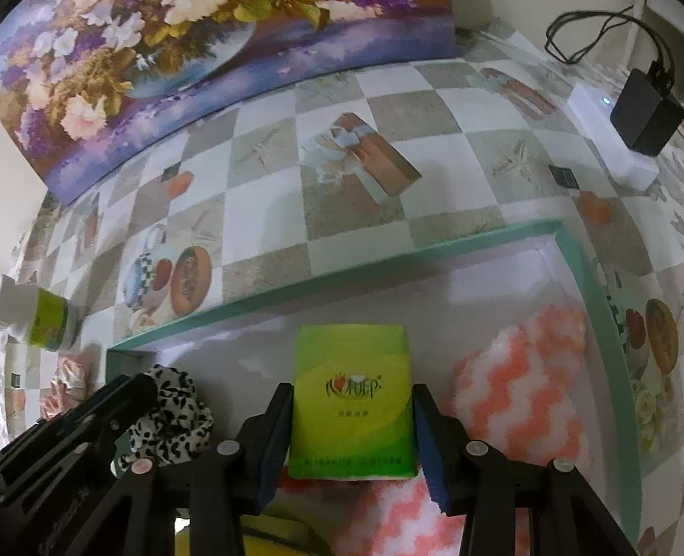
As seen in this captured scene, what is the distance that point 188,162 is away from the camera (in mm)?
251

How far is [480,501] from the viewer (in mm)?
48

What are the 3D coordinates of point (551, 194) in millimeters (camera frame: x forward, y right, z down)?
(164, 141, -61)

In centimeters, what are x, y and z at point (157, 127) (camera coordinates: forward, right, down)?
(28.1, -22.1, -18.8)

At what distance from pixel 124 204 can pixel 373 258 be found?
280 millimetres

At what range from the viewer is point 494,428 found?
0.285 ft

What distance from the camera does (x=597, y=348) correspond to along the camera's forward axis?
0.365ft

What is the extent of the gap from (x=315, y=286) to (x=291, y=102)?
20.5 cm

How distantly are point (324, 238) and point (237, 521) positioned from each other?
0.156m

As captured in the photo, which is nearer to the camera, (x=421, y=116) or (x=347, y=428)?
(x=347, y=428)

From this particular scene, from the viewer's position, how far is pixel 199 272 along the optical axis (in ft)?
0.640

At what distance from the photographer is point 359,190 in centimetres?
19.1

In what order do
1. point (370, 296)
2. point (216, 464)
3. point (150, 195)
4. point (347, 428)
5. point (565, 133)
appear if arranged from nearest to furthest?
point (216, 464), point (347, 428), point (370, 296), point (565, 133), point (150, 195)

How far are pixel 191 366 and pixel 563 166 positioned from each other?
0.295 metres

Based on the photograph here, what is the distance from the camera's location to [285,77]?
266 mm

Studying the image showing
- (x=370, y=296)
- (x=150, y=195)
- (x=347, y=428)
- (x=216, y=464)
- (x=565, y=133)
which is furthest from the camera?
(x=150, y=195)

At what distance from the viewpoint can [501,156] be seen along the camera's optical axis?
0.596 feet

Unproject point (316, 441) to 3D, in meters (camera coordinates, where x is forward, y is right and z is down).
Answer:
(0.094, -0.009, 0.057)

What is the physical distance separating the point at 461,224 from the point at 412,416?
11.8 cm

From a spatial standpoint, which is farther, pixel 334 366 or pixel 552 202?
pixel 552 202

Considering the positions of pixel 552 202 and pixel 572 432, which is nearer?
pixel 572 432

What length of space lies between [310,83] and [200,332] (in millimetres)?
258

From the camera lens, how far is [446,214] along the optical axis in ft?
0.565
